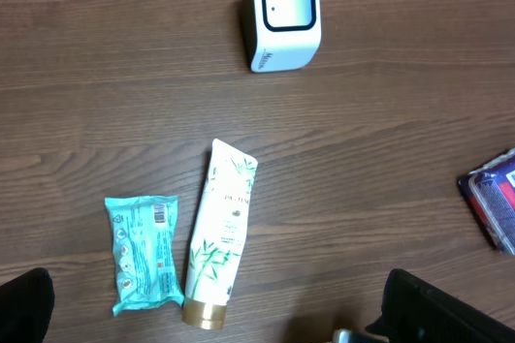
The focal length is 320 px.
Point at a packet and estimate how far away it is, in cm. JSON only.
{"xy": [144, 216], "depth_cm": 36.7}
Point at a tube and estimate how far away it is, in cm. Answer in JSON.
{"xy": [218, 236], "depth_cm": 36.1}
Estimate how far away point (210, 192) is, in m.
0.37
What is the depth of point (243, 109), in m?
0.43
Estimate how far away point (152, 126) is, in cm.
40.8
